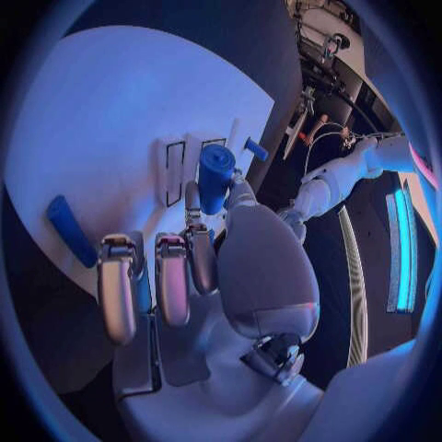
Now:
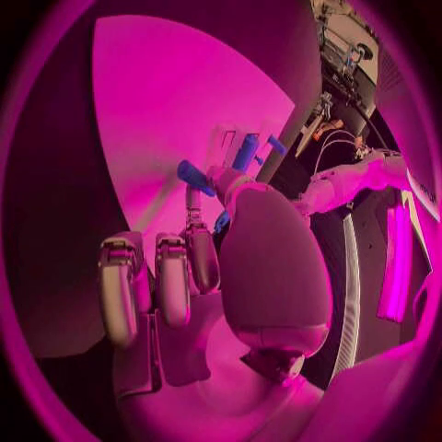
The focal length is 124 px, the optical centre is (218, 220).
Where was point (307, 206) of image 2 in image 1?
[301, 212]
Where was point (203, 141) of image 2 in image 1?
[144, 167]
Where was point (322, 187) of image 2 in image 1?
[315, 188]
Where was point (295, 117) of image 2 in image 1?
[276, 117]
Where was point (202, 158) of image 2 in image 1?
[149, 188]
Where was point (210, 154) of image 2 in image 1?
[161, 180]
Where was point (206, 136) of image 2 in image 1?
[147, 160]
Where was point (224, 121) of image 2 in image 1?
[169, 133]
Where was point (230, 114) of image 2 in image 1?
[178, 122]
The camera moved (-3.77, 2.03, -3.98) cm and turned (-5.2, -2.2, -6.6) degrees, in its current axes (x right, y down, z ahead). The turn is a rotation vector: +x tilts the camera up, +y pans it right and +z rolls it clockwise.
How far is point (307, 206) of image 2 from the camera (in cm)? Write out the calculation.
In image 1: (301, 212)
Lens distortion: too large to triangulate
Depth by eye: about 35.3 cm
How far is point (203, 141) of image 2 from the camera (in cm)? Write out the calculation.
In image 1: (144, 167)
Lens distortion: too large to triangulate
Depth by eye: about 12.7 cm
